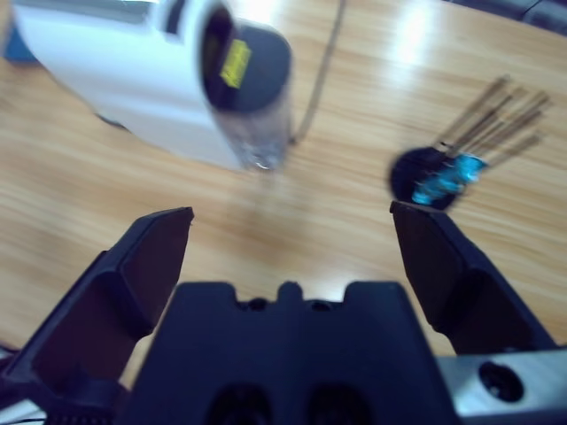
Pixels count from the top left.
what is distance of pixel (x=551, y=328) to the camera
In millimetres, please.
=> Roughly 368 millimetres.
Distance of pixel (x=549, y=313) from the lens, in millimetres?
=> Roughly 373 millimetres.
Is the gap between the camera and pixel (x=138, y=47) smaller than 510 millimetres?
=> Yes.
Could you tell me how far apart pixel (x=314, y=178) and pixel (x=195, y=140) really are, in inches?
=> Roughly 7 inches.
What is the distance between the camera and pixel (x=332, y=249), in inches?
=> Roughly 16 inches.
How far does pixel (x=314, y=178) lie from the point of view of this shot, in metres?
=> Roughly 0.42 metres.
